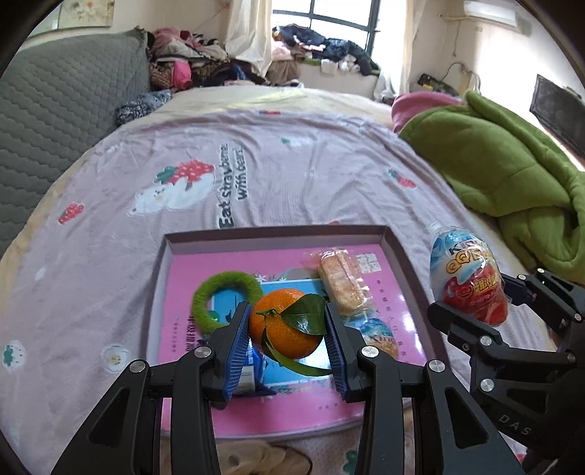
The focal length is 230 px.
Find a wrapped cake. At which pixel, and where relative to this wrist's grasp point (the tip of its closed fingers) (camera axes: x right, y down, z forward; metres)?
[342, 279], offset (0.056, -0.004, 0.102)

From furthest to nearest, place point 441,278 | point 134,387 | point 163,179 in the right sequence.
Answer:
point 163,179, point 441,278, point 134,387

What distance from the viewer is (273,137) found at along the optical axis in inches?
19.56

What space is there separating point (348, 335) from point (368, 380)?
0.085 ft

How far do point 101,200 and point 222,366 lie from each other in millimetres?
439

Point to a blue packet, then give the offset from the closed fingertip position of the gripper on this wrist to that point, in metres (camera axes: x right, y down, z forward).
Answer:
(252,359), offset (-0.030, 0.058, 0.045)

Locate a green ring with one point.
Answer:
(227, 294)

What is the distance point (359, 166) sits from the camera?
442mm

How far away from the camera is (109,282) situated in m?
0.220

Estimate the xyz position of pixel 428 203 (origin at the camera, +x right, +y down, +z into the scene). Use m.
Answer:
(0.287, -0.098, 0.395)

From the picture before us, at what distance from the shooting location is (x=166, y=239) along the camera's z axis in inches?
9.87

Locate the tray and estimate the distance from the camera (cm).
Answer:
[277, 232], 27.8 cm

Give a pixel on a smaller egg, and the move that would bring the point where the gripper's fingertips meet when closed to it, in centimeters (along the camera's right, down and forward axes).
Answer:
(376, 334), offset (7.6, 3.8, 4.5)

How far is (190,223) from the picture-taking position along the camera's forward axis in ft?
0.988

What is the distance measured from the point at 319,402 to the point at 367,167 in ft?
1.455

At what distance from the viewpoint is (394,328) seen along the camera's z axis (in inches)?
8.88

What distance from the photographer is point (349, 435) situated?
15.0 centimetres

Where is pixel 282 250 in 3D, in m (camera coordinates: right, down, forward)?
(-0.008, 0.000, 0.284)

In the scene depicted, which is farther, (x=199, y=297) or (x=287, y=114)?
(x=287, y=114)

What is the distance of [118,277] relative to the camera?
228mm

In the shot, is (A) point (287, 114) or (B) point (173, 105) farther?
(B) point (173, 105)

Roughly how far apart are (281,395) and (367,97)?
2.981 metres
